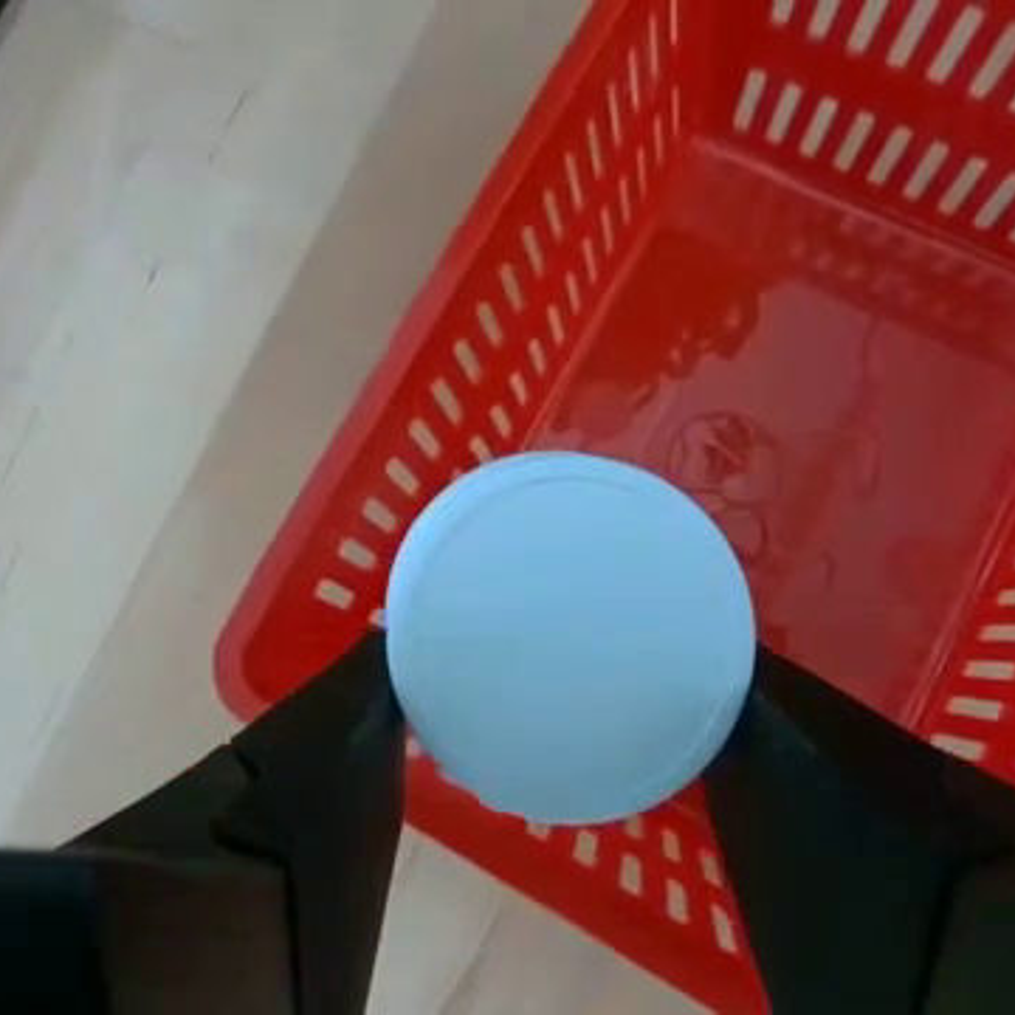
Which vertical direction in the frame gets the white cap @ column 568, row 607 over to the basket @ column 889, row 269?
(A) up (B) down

A

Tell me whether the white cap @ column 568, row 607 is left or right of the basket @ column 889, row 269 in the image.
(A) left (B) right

A

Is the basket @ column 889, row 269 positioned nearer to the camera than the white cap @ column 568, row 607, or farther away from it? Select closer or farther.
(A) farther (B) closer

A

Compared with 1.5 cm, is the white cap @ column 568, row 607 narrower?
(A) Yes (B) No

B

